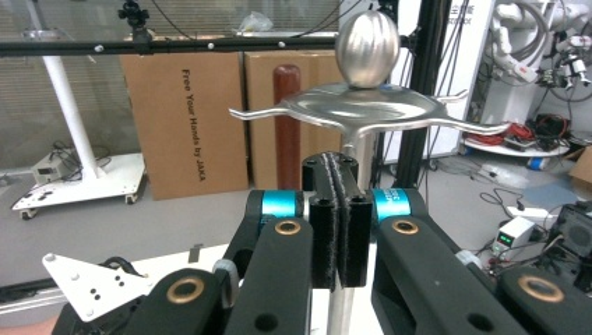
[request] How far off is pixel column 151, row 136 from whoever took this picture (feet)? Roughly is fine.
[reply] 6 feet.
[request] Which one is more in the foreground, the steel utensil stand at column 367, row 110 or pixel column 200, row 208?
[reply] The steel utensil stand at column 367, row 110.
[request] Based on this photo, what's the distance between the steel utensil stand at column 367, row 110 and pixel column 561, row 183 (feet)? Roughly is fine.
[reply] 9 feet.
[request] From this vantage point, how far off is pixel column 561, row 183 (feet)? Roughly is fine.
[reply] 7 feet.
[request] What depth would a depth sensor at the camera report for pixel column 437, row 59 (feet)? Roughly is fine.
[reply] 4 feet.
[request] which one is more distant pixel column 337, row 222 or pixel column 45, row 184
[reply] Pixel column 45, row 184.
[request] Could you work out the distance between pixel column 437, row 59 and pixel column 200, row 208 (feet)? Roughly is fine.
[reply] 5 feet.
